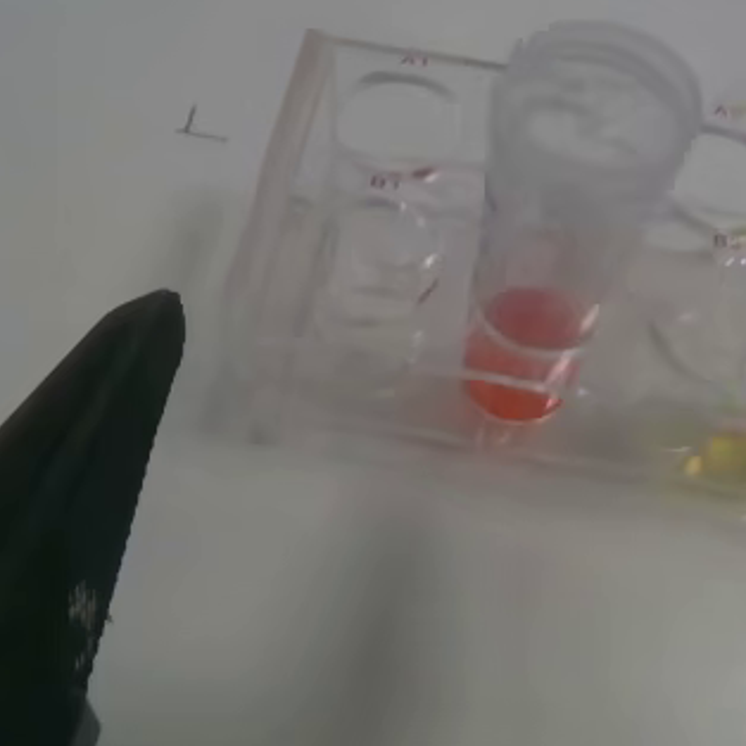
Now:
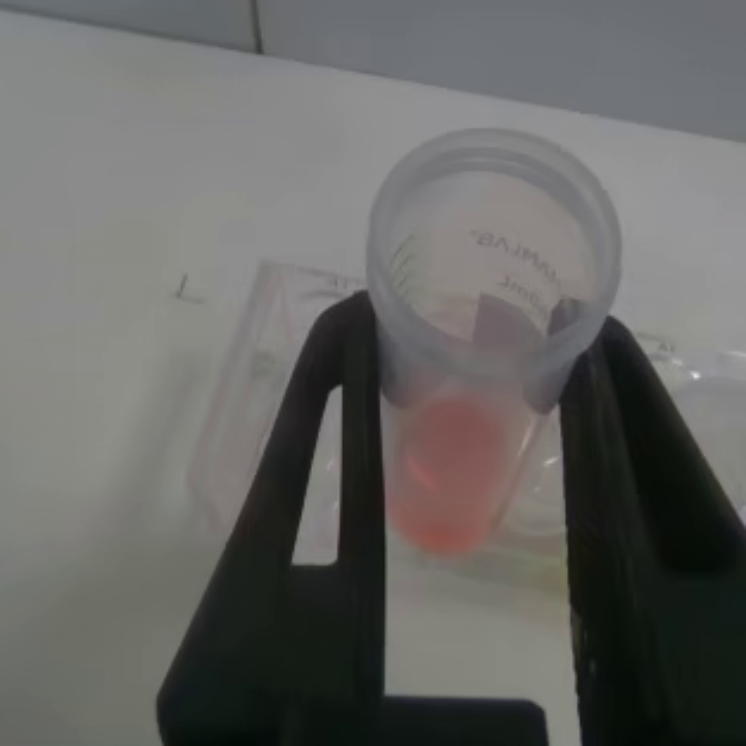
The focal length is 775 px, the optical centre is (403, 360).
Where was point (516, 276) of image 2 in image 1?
moved
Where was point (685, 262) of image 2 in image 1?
out of view
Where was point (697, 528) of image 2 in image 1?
on the gripper
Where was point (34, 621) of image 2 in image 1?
hidden
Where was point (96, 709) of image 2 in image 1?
[112, 638]
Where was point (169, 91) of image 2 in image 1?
out of view
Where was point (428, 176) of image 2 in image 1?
moved
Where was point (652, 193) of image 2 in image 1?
out of view
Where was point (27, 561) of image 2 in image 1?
hidden
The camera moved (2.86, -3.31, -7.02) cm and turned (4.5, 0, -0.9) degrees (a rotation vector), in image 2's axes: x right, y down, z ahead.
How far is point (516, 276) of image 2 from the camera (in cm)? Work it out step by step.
In image 1: it moved, so can't triangulate
Depth ≈ 11.8 cm
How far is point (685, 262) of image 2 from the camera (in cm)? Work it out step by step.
In image 1: out of view, so can't triangulate
Depth ≈ 35.7 cm
